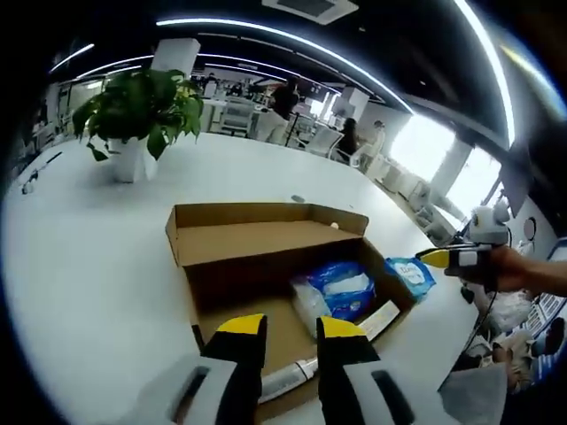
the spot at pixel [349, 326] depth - 93 mm
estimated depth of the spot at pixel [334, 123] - 3086 mm
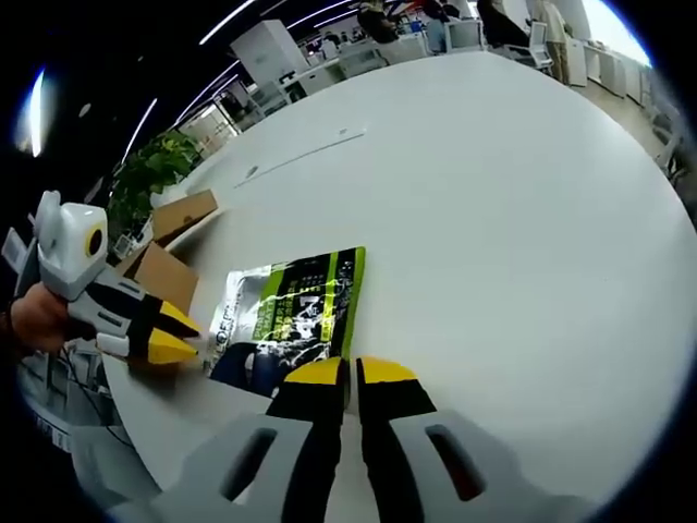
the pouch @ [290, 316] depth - 168 mm
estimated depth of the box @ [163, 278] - 221 mm
